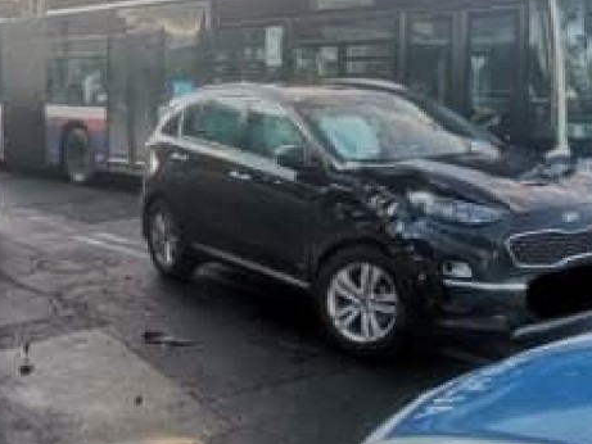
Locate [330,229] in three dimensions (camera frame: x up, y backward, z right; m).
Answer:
(-0.04, -5.84, 0.22)

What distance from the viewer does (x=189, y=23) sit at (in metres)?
13.3

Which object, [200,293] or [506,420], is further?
[200,293]

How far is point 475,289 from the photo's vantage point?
5.11 metres

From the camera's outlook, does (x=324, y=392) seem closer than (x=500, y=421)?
No

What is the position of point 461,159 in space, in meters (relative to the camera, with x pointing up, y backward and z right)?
(0.41, -5.98, 1.10)

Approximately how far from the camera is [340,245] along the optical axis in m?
5.79

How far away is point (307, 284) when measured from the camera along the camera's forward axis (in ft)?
20.1

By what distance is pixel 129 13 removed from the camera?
14.5 meters

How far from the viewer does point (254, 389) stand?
5225 mm

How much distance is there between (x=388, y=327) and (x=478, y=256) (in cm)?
78

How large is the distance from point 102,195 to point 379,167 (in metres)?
8.97

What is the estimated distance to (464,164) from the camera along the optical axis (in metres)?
5.83

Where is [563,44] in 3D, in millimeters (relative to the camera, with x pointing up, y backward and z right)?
(1686, -8445, 2534)

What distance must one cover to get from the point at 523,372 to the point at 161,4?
12.0 meters

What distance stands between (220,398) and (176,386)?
34cm

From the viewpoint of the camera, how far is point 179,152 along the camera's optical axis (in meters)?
7.66

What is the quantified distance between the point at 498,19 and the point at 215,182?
3578 mm

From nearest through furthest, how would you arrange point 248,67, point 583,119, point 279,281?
1. point 279,281
2. point 583,119
3. point 248,67

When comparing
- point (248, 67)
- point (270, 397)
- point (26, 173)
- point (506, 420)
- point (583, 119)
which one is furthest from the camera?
point (26, 173)

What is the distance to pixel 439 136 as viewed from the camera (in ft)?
21.2

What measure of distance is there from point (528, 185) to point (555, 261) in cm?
56
